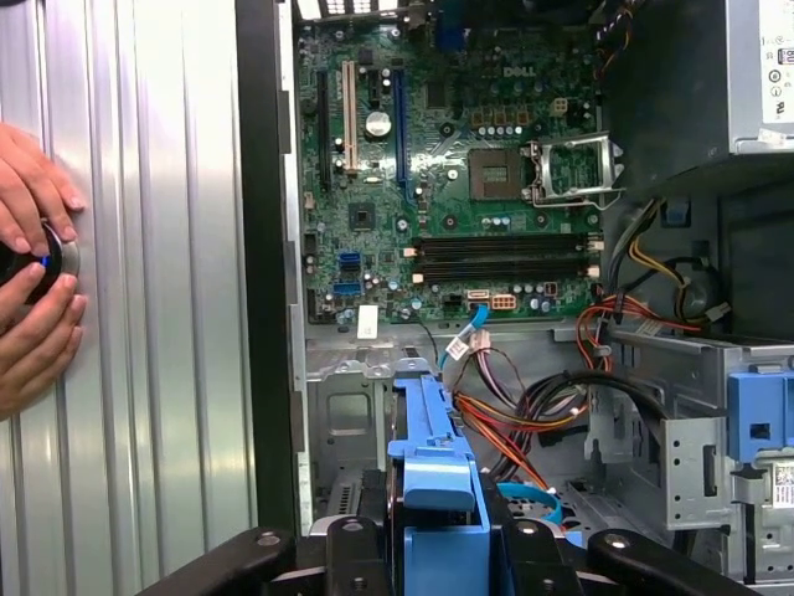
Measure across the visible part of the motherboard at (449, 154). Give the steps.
Physical size ~ 22.2 cm
Edge pixels: (447, 41), (454, 318)
Size in pixels = sqrt((454 - 447)**2 + (318 - 41)**2) = 277 px
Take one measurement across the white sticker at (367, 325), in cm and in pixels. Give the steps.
Physical size ~ 2.3 cm
Edge pixels: (367, 306), (367, 338)
Size in pixels = 338 - 306 = 32 px
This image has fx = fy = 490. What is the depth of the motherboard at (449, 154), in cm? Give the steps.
Depth = focal length * physical size / size in pixels = 490 * 22.2 / 277 = 39.3 cm
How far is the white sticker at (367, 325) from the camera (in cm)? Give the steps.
Depth = focal length * physical size / size in pixels = 490 * 2.3 / 32 = 35.2 cm
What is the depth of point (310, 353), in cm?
38.8
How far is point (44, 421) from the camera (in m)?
0.410
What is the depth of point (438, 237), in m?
0.392
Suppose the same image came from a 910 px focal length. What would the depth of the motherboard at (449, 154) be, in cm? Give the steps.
Depth = focal length * physical size / size in pixels = 910 * 22.2 / 277 = 72.9 cm
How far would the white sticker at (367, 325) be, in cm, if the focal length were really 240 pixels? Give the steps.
Depth = focal length * physical size / size in pixels = 240 * 2.3 / 32 = 17.2 cm
